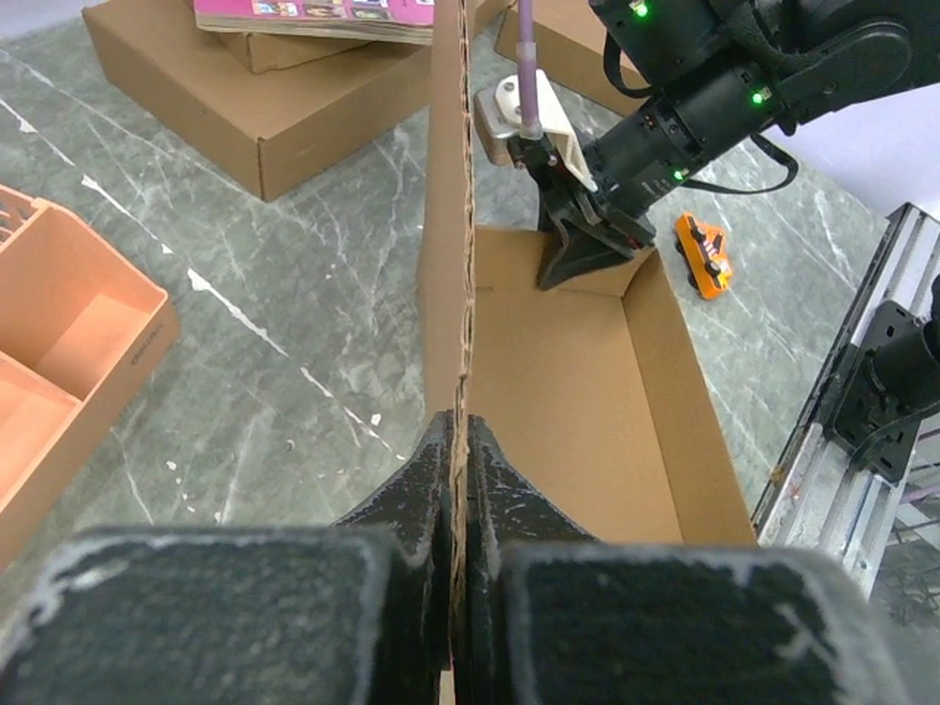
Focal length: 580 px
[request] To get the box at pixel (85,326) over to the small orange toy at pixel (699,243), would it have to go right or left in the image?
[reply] Right.
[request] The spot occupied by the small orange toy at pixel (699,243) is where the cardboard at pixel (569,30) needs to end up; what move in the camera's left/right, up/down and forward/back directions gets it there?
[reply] Right: 0.108 m; down: 0.234 m; back: 0.065 m.
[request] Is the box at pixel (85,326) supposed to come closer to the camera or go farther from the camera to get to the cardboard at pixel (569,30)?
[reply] Farther.
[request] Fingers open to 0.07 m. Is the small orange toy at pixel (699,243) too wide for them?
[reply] Nope.
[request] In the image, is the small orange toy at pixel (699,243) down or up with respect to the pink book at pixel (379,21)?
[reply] Down.
